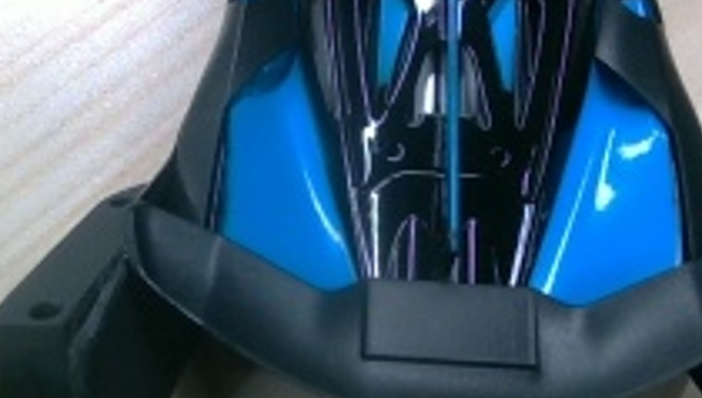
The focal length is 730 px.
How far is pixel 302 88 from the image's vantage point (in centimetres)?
8.2

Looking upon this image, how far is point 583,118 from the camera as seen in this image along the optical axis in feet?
0.261

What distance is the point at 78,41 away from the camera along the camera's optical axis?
5.22 inches

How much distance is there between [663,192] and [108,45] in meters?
0.099

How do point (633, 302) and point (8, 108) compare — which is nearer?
point (633, 302)

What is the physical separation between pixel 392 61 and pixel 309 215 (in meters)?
0.020

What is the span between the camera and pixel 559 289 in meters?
0.072

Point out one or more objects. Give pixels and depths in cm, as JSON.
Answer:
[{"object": "car", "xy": [449, 31], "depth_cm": 8.1}]

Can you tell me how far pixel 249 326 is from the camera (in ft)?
0.217

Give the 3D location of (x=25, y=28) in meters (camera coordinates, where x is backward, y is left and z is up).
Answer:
(-0.134, 0.060, 0.032)

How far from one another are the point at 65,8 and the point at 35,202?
42 millimetres

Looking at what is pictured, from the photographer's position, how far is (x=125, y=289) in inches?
2.79

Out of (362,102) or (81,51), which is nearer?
(362,102)

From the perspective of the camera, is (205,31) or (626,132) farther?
(205,31)

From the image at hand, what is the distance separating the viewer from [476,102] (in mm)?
78

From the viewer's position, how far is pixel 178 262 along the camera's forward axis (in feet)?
0.227

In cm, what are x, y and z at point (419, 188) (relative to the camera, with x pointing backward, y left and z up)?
(-7.5, -0.7, 0.1)
